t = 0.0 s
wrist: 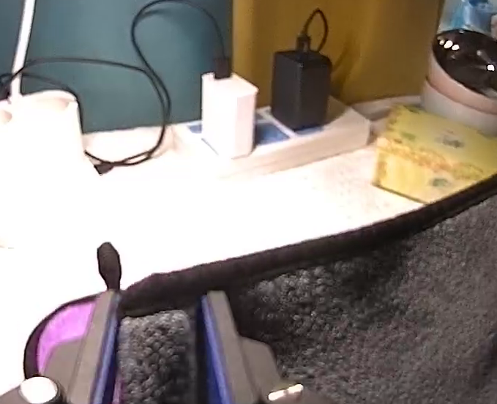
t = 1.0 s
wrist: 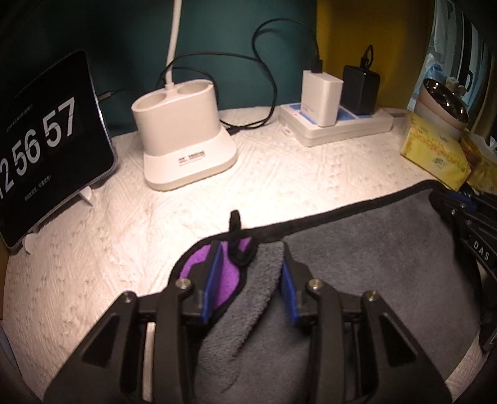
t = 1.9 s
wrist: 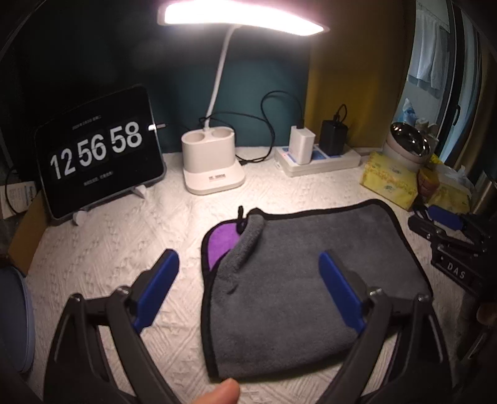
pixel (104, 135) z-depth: 240 millimetres.
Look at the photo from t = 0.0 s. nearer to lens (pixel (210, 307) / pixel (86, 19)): Pixel (210, 307).
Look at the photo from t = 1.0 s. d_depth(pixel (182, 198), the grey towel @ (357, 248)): 44 millimetres.
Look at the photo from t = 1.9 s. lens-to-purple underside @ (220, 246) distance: 226 millimetres.
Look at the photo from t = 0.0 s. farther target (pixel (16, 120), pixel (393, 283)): Pixel (16, 120).
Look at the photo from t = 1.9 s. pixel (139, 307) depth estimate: 57 millimetres.
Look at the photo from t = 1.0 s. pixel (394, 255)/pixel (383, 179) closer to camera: Pixel (394, 255).
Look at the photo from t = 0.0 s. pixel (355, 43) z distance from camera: 440 millimetres.
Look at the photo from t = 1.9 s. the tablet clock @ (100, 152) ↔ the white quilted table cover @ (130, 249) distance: 173 millimetres.
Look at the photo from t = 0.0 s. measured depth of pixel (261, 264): 135 millimetres.
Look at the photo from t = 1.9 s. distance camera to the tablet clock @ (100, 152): 241 millimetres.
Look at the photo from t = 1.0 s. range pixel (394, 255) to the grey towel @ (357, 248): 36 millimetres.
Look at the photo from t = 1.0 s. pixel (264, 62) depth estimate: 193 millimetres.
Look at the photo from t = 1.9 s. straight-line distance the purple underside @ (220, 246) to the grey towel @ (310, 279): 113 millimetres.
